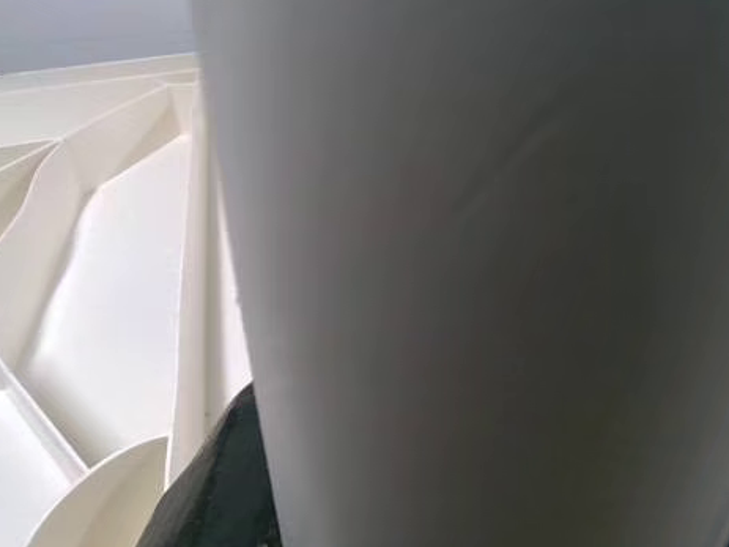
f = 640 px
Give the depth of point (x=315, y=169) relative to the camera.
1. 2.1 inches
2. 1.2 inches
1
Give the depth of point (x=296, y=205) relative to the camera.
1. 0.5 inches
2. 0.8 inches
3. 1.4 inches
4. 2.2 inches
4
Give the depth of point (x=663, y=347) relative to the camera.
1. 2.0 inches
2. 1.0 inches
1
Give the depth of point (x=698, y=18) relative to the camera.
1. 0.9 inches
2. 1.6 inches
2
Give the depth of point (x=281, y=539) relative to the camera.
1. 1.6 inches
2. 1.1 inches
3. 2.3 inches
3
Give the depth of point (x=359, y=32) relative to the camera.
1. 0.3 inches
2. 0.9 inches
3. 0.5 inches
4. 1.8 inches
4
